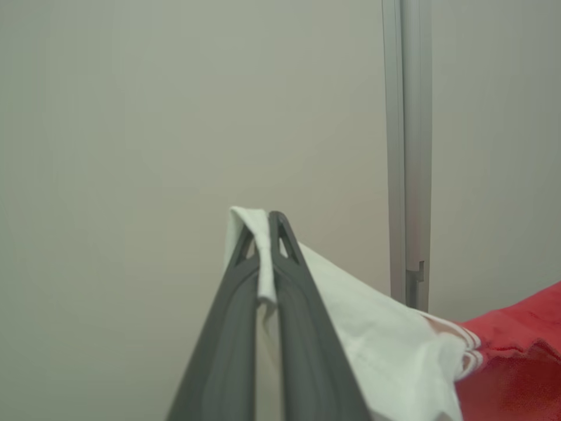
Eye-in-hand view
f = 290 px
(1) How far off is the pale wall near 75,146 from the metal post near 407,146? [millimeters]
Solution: 411
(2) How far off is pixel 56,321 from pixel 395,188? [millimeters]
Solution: 465
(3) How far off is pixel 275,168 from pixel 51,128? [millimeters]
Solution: 254
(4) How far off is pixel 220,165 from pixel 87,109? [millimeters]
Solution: 156
